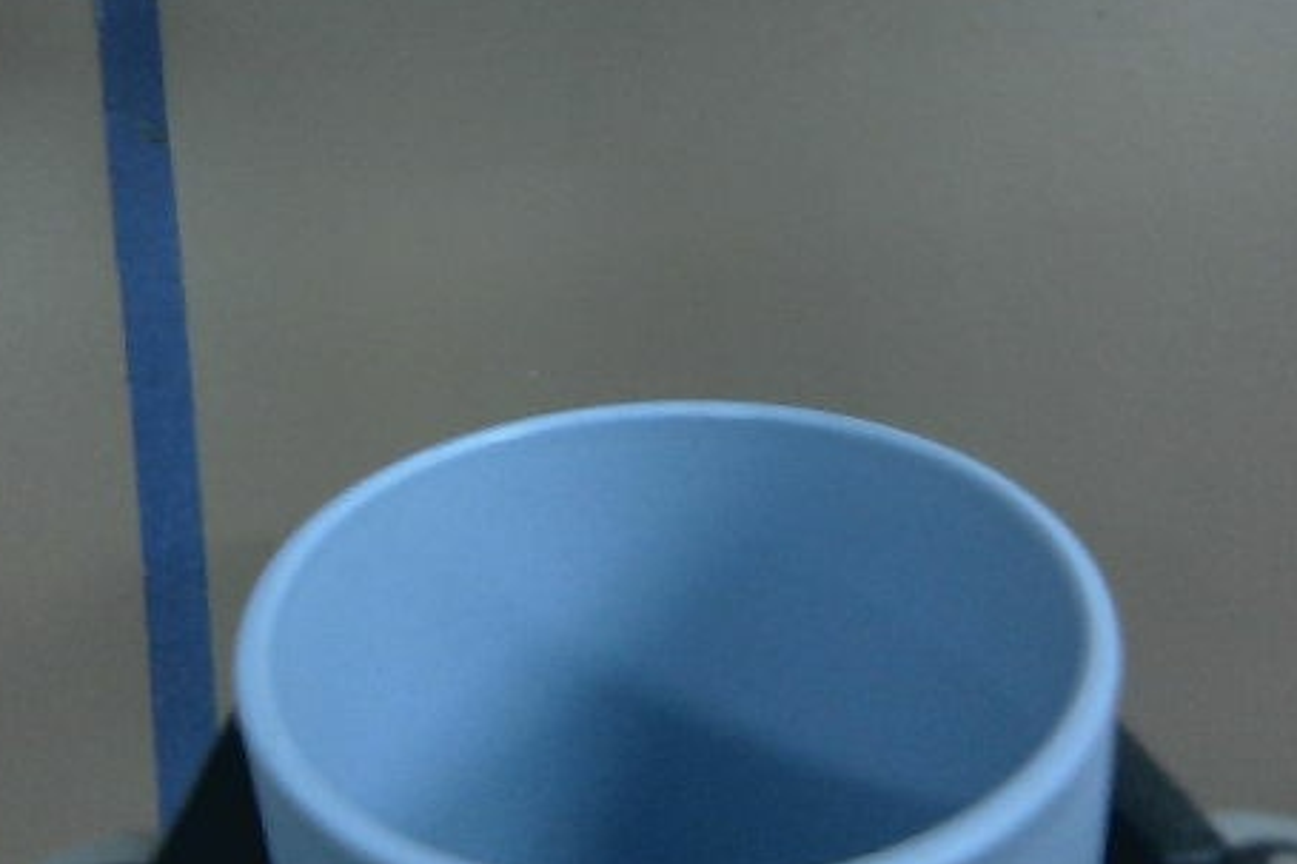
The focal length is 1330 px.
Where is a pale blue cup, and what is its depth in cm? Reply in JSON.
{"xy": [679, 660], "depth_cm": 14.6}
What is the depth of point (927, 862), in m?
0.114
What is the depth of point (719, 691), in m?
0.146
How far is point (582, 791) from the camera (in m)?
0.151
